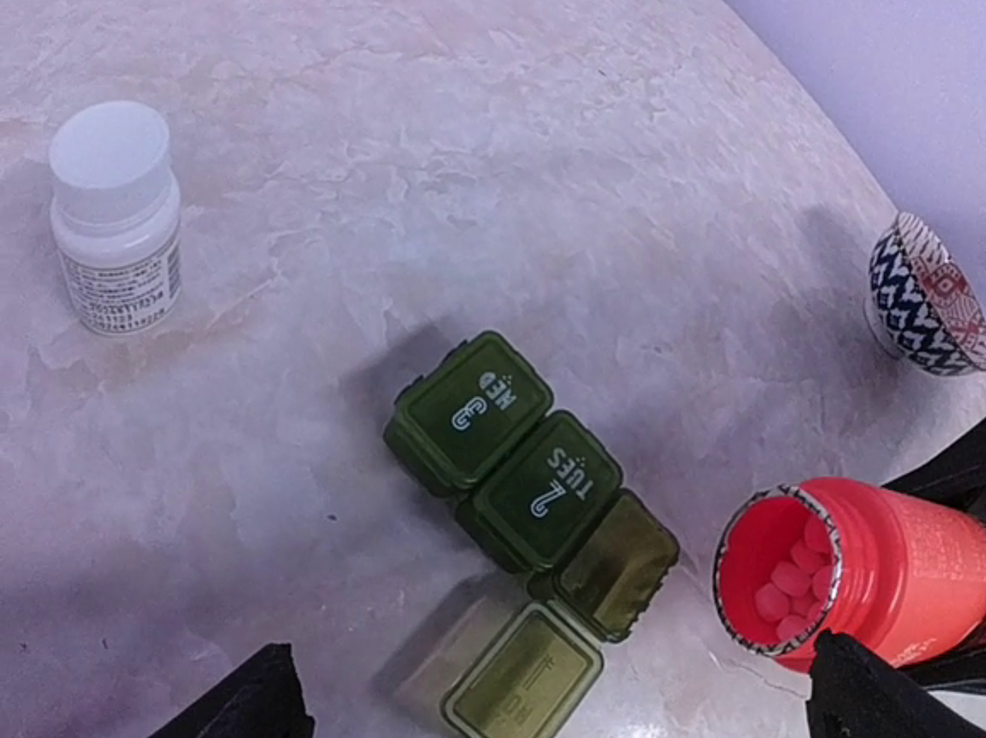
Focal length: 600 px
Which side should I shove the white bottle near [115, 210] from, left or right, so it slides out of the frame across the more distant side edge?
left
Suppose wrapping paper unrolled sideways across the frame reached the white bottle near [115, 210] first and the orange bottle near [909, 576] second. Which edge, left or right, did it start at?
left
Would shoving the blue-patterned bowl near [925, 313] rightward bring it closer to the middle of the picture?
no
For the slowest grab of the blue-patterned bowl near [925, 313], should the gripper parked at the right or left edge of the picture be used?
left
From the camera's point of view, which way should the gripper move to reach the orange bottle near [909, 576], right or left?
right
